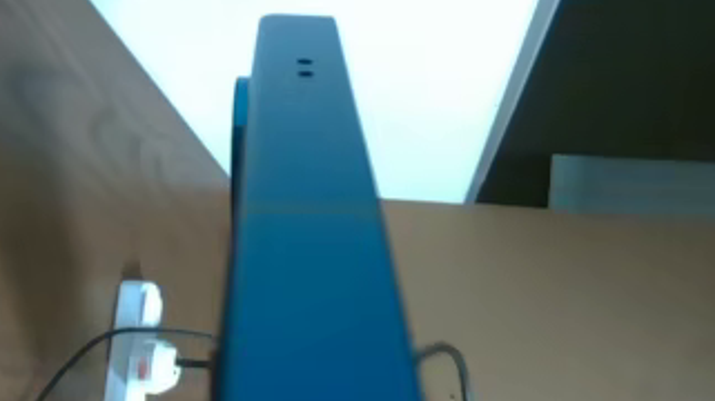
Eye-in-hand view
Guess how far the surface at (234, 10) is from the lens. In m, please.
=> Estimated at 0.623 m.
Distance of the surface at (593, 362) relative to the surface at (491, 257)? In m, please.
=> That's roughly 0.206 m.
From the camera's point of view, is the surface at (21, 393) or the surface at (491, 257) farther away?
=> the surface at (491, 257)
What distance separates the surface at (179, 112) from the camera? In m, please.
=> I'd say 0.859 m.
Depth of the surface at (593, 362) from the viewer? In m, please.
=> Its depth is about 1.050 m.
